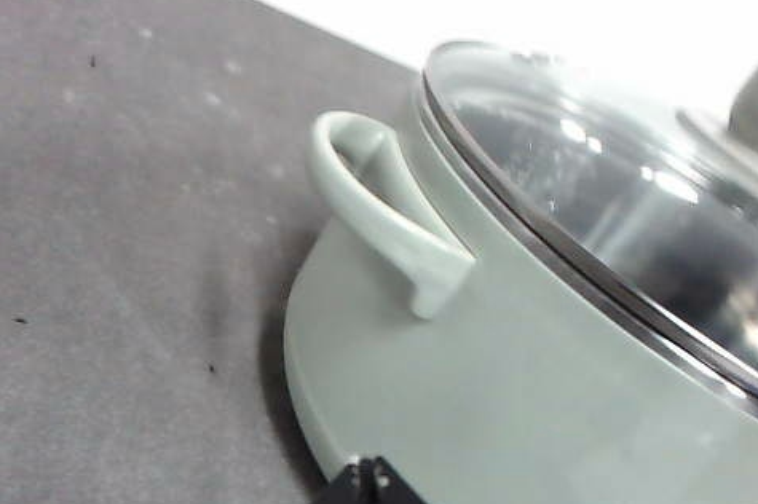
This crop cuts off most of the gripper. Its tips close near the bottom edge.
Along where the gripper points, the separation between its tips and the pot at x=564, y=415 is 6 centimetres.
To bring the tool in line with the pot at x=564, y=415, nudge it right.
